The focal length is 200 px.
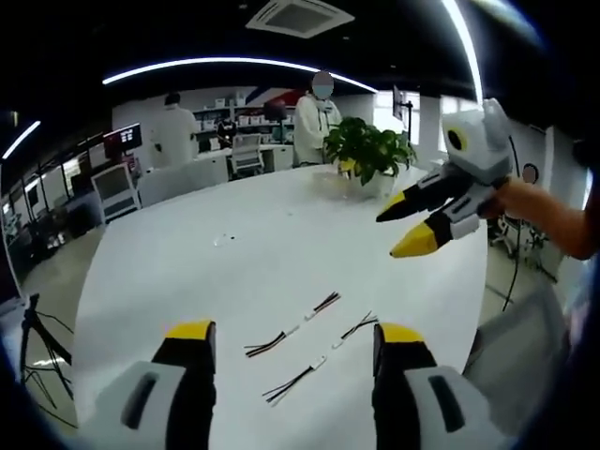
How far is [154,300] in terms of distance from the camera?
30.5cm

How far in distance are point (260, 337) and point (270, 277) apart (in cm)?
13.9

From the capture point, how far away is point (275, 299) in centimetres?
33.6

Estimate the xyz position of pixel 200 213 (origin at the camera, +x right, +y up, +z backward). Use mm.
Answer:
(-371, 69, -677)

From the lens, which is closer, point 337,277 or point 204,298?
point 204,298

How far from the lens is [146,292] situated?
12.54 inches

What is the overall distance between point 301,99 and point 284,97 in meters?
4.460

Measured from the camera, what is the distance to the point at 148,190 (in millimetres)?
942

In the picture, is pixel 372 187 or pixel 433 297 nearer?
pixel 433 297

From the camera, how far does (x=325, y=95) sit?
1368 millimetres

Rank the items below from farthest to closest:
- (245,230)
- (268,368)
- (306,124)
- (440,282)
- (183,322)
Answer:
(306,124) → (245,230) → (440,282) → (183,322) → (268,368)

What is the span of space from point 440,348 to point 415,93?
6.128 meters

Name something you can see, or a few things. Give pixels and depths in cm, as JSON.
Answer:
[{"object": "big white table", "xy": [216, 272], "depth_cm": 39.7}]

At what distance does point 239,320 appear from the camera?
29.3 centimetres

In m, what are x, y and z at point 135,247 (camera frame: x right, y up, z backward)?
(-0.516, -0.052, -0.464)

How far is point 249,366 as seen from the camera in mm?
221

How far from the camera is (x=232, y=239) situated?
518mm

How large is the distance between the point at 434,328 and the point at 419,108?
5931 millimetres
